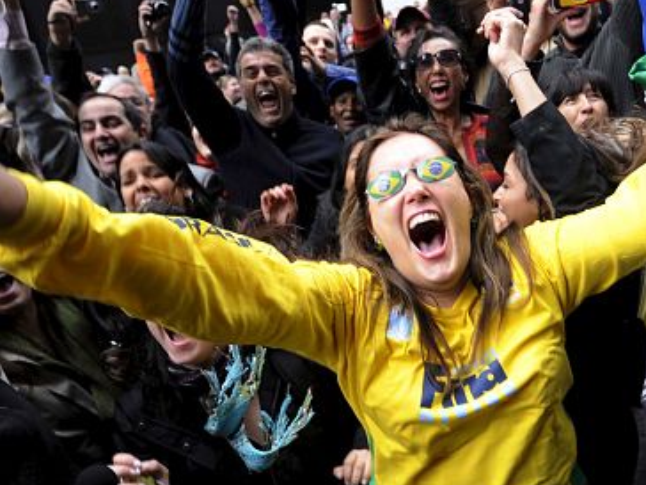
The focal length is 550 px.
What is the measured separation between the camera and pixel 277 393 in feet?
6.45

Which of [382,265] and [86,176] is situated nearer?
[382,265]

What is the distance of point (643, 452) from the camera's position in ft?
8.91

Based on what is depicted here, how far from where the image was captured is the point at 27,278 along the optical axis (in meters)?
0.98

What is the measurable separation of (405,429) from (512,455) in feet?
0.93

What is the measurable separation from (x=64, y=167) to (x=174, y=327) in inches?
88.1

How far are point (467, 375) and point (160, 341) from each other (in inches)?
41.3

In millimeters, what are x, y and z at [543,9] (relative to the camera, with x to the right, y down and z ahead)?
(883, -918, 2049)

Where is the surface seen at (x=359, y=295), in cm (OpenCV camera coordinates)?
(11, 14, 143)

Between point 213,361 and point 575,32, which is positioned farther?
point 575,32

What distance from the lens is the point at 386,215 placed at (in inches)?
56.7

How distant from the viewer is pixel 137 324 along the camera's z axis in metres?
2.30

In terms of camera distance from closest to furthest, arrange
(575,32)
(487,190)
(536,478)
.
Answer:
1. (536,478)
2. (487,190)
3. (575,32)

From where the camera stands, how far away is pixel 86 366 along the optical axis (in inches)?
91.8

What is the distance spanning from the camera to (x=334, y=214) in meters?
2.26

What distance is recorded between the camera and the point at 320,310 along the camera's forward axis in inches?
53.5

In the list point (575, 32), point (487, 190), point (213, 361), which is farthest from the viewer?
point (575, 32)

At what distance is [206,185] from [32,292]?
1.44 m

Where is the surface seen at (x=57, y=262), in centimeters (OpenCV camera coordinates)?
(-40, 4, 99)

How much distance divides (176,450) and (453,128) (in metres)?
2.15

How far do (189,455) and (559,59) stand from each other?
2605mm

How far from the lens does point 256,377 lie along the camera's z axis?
1.85 meters

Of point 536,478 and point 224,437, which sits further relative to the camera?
point 224,437
